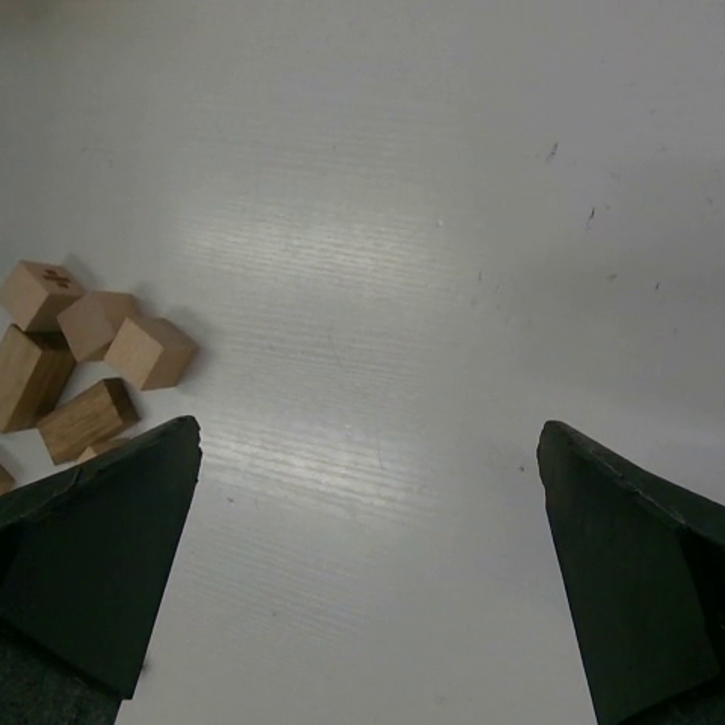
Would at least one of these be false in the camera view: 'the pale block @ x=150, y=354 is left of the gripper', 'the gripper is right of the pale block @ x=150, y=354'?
No
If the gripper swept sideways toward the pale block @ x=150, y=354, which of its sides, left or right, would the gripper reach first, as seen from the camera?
Right
